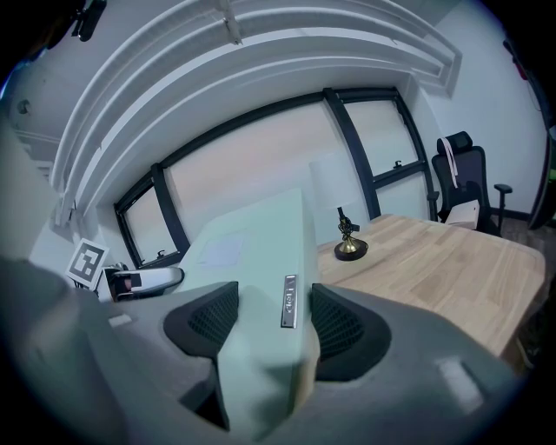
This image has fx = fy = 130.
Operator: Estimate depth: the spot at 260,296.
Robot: Around 0.095 metres.
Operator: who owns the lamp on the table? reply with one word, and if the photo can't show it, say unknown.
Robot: unknown
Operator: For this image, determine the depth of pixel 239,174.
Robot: I'd say 0.980 metres.
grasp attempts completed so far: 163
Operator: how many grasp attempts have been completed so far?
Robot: 163 grasp attempts have been completed so far.
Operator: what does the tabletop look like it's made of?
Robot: it looks like it's made of light-coloured wood.
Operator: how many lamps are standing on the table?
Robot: just one
